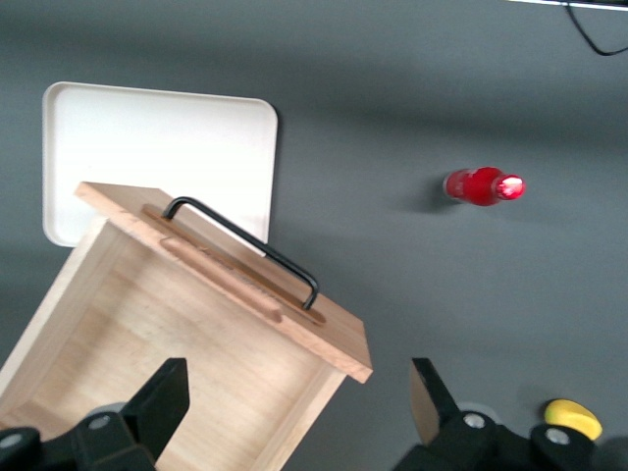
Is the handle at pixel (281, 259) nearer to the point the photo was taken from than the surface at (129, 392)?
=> yes
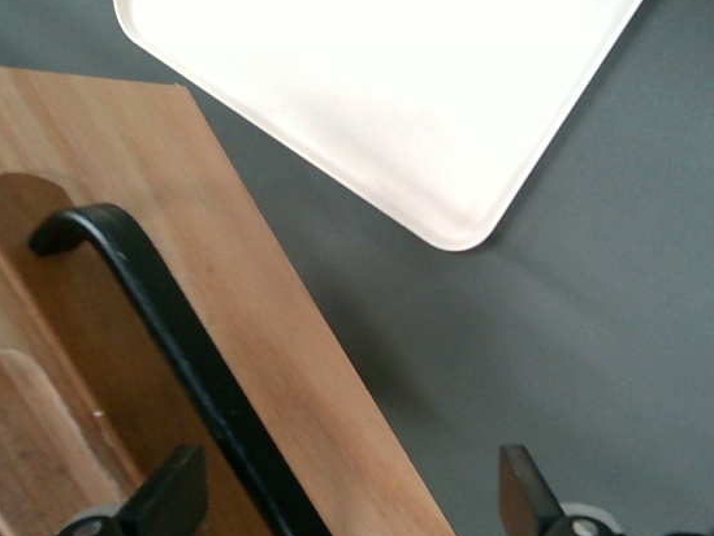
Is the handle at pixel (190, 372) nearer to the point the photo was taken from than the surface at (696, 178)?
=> yes
